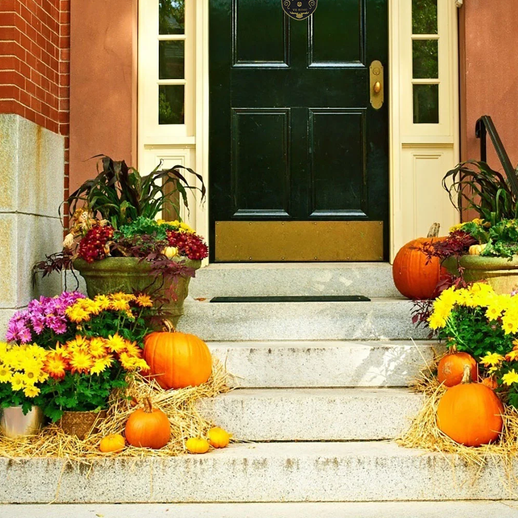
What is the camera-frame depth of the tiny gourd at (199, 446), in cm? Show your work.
Opposite edges: (184, 446), (210, 446)
Real size across the view: about 10.5 cm
Apparent size = 210 - 184 = 26 px
Focal length: about 880 px
Distance from the camera = focal length * real size / apparent size = 880 * 10.5 / 26 = 355.4 cm
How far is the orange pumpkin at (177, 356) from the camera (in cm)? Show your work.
Opposite edges: (143, 358), (212, 358)
Real size across the view: about 29.9 cm
Apparent size = 212 - 143 = 69 px
Distance from the camera = focal length * real size / apparent size = 880 * 29.9 / 69 = 381.3 cm
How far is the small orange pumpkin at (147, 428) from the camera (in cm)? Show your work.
Opposite edges: (124, 429), (170, 429)
Real size across the view: about 18.4 cm
Apparent size = 170 - 124 = 46 px
Distance from the camera = focal length * real size / apparent size = 880 * 18.4 / 46 = 352.0 cm
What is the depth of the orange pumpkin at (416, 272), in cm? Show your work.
Opposite edges: (420, 237), (420, 299)
Real size across the view: about 32.7 cm
Apparent size = 299 - 237 = 62 px
Distance from the camera = focal length * real size / apparent size = 880 * 32.7 / 62 = 464.1 cm
